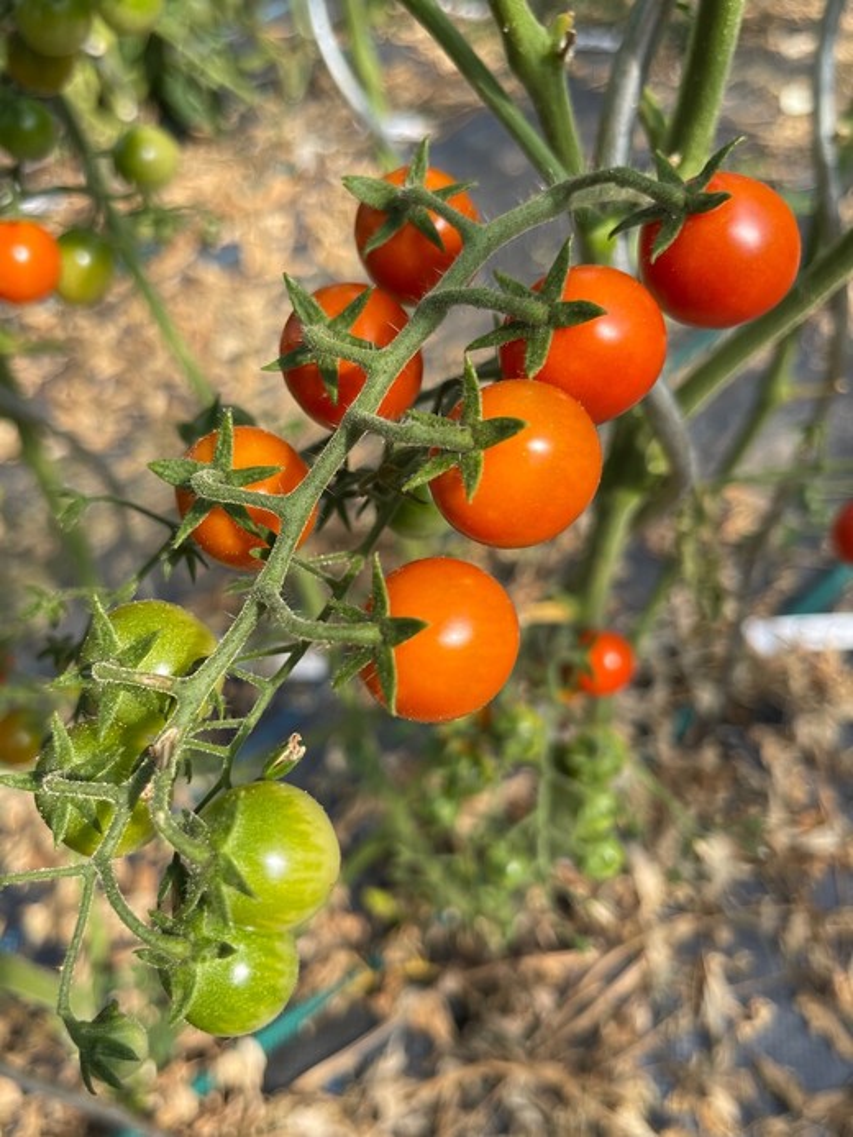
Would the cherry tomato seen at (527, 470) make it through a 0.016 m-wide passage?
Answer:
No.
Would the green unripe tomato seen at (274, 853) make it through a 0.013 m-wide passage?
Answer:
No.
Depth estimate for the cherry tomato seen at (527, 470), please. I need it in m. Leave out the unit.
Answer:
0.223
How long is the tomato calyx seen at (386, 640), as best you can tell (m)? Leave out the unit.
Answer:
0.024
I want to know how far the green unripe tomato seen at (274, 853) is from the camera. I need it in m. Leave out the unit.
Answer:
0.221
